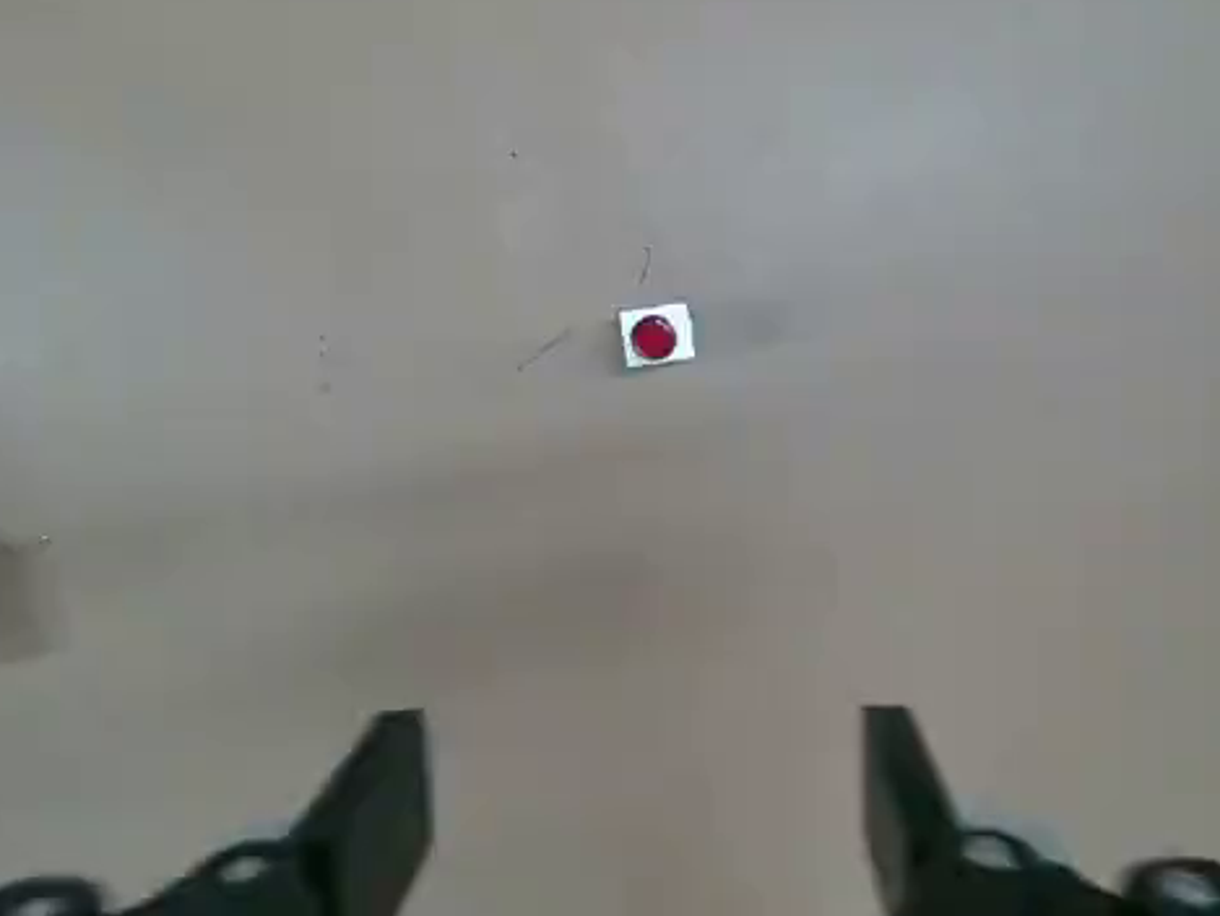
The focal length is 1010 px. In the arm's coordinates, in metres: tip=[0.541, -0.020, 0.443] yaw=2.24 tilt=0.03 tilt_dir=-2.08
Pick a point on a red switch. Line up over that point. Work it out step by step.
Red switch: pixel (651, 334)
Spot straight below the gripper: (704, 407)
Error right in the picture ~ -0.024 m
Error up in the picture ~ 0.047 m
Picture right, in the arm's axes = (cos(yaw), sin(yaw)) = (cos(2.24), sin(2.24)) = (-0.620, 0.784)
Picture up, in the arm's axes = (-sin(yaw), cos(yaw)) = (-0.784, -0.620)
Move = error right * picture right + error up * picture up = -0.024 * (-0.620, 0.784) + 0.047 * (-0.784, -0.620) = (-0.022, -0.048) m
New position = tip + move = (0.541, -0.020) + (-0.022, -0.048) = (0.519, -0.068) m
Distance to move = sqrt((-0.022)**2 + (-0.048)**2) = 0.053 m
Already lined up (within 0.02 m)? 0.053 >= 0.02, so no
